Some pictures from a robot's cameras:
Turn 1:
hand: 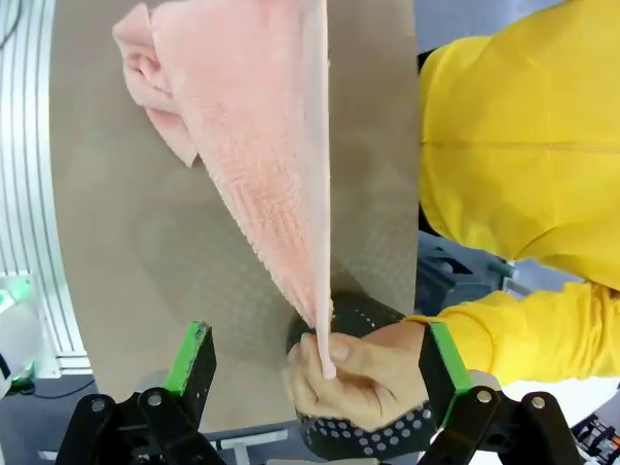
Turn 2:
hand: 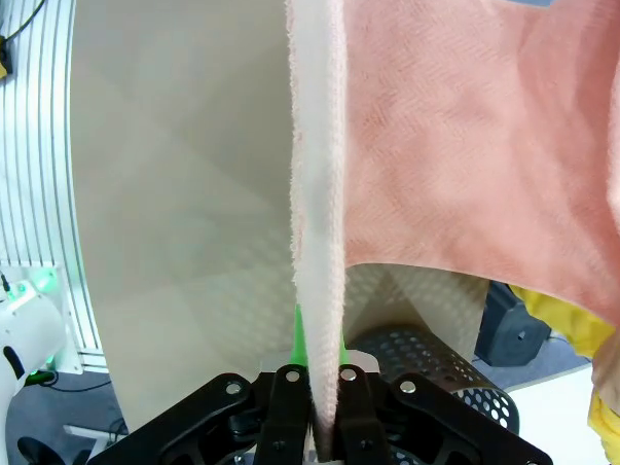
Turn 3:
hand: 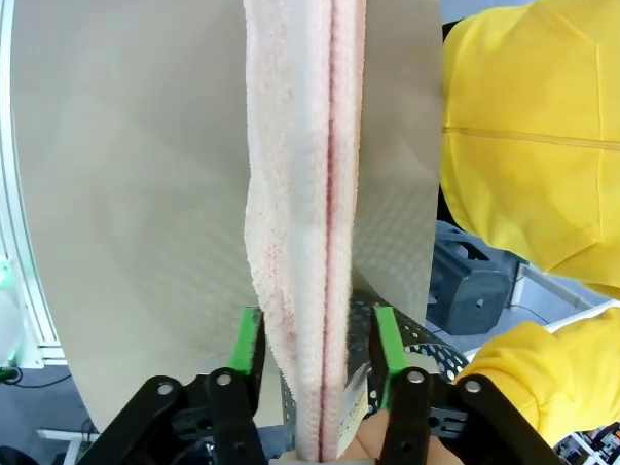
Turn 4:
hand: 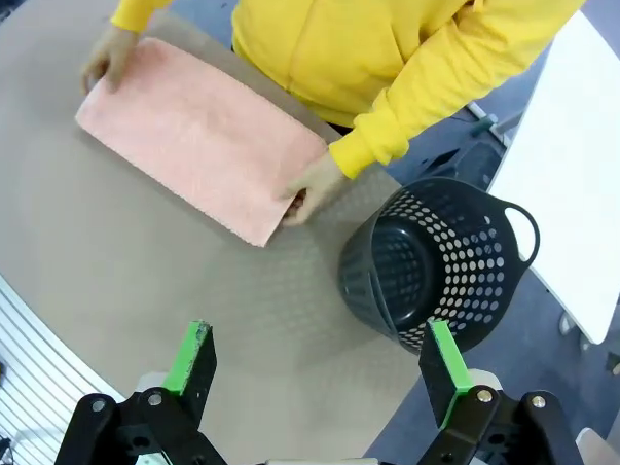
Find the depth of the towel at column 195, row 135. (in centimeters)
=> That's 57.2 cm.
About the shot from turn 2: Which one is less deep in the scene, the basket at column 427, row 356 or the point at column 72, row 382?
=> The basket at column 427, row 356 is closer.
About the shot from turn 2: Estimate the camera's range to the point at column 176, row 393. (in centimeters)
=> Roughly 52.3 cm from the viewpoint.
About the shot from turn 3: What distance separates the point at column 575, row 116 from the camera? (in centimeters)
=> About 29.6 cm.
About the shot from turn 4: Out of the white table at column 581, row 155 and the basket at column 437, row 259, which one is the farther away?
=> The white table lies farther out.
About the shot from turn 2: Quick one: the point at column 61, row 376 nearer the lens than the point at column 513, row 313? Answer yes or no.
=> no
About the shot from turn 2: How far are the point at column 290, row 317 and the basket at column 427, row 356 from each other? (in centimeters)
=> Looks like 19.3 cm.
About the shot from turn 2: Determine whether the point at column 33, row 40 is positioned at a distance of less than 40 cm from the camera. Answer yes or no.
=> no
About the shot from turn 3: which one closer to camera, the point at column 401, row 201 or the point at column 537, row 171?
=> Looks like the point at column 537, row 171.
